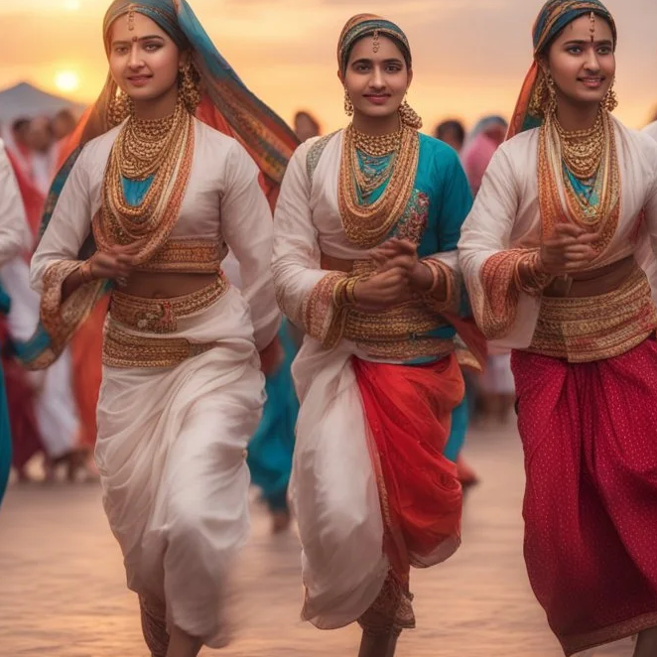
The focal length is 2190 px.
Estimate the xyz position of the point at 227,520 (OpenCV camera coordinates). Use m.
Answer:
(-0.30, 0.57, 6.55)

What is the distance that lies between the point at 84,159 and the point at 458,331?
4.36 feet

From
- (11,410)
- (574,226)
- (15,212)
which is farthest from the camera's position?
(11,410)

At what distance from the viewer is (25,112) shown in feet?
70.2

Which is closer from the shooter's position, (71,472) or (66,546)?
(66,546)

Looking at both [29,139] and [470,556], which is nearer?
[470,556]

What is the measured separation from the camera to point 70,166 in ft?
23.4

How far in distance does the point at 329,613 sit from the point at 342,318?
3.00 ft

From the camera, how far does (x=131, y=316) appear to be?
6.94 meters

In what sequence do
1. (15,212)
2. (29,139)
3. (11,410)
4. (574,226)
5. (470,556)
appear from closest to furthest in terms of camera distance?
(574,226) → (15,212) → (470,556) → (11,410) → (29,139)

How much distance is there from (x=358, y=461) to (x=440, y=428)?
32 cm

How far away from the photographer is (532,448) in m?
6.78

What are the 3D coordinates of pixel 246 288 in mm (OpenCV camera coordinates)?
(-264, -130, 7054)

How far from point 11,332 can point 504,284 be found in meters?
5.52

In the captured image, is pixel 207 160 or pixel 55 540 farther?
pixel 55 540

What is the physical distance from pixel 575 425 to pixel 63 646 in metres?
2.14

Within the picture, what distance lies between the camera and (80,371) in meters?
14.1

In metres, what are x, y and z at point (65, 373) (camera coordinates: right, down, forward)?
(-1.65, 0.28, 13.71)

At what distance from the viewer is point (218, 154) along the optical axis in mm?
6938

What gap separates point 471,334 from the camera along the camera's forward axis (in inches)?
274

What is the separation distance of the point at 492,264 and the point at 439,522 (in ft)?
2.77

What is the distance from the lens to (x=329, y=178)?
6884 mm

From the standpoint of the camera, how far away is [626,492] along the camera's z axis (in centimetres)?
673
